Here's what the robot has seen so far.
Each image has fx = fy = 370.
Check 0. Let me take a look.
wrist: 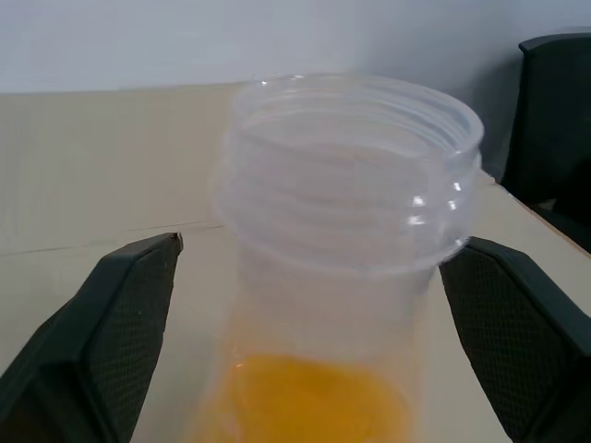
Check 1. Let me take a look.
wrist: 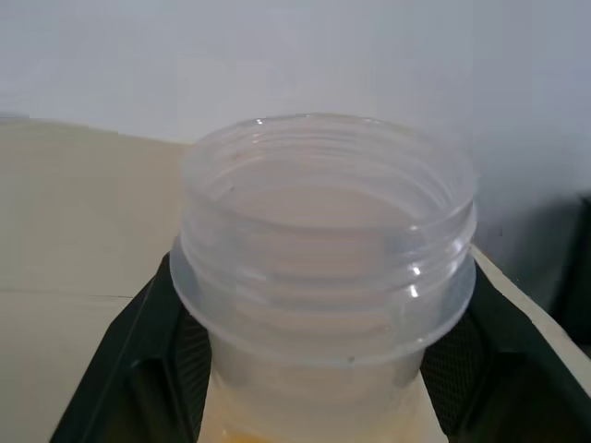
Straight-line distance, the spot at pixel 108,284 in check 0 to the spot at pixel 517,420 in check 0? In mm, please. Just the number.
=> 79
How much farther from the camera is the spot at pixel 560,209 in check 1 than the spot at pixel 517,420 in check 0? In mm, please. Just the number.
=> 760
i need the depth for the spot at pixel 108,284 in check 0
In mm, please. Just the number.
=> 65
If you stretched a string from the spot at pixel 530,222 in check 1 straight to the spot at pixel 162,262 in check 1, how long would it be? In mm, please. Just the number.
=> 955
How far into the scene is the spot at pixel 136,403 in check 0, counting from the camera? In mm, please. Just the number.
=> 70
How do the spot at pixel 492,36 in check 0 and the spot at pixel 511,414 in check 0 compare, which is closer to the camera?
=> spot at pixel 511,414 in check 0
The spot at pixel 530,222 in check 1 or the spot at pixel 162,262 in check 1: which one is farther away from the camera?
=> spot at pixel 530,222 in check 1
